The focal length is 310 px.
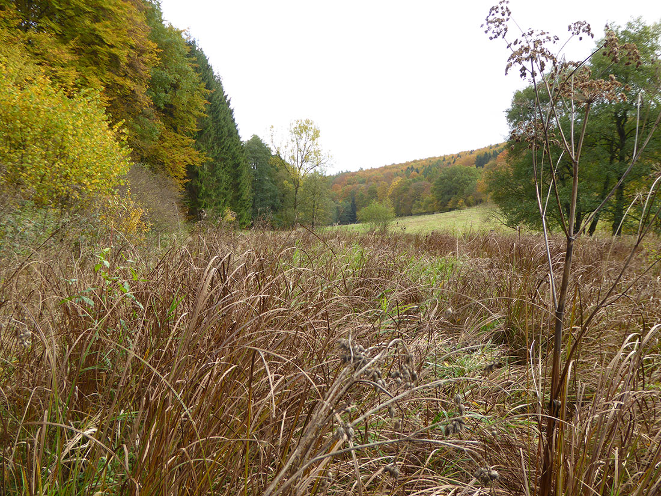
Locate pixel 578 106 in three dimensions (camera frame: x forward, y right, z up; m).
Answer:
(1.33, 1.07, 0.61)

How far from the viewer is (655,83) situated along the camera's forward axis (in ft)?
3.77

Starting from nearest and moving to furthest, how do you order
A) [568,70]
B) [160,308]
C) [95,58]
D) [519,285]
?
1. [568,70]
2. [160,308]
3. [519,285]
4. [95,58]

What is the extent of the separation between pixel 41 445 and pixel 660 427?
90.3 inches

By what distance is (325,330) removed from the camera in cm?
181

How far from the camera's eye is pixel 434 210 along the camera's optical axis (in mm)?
54344

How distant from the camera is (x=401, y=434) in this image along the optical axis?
0.91 metres

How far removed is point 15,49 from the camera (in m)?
7.75

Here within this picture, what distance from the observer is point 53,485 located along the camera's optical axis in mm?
918

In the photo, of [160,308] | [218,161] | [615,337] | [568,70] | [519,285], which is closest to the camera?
[568,70]

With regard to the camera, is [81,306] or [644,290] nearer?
[81,306]

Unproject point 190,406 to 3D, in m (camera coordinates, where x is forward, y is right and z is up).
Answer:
(1.10, -0.49, -0.56)

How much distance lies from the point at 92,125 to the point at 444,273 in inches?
320

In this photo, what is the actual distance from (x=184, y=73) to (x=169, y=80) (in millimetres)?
1305

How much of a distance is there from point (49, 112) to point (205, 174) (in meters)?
15.9

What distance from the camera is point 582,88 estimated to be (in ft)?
3.97

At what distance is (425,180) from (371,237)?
62139 millimetres

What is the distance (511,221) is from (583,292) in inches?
635

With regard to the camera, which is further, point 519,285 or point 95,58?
point 95,58

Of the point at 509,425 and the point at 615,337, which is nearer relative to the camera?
the point at 509,425

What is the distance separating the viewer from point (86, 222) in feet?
18.6

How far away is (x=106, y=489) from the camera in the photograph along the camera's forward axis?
929 millimetres

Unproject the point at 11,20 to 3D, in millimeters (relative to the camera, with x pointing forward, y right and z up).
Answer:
(8734, -8972, 6393)
